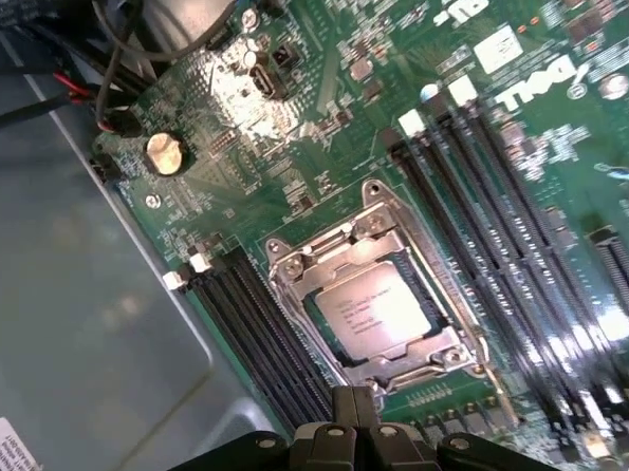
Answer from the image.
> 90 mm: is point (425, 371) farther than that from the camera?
yes
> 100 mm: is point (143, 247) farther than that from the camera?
yes
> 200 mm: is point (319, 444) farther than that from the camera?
no
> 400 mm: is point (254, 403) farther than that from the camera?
no
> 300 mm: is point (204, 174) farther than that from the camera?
no
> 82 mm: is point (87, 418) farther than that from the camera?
yes
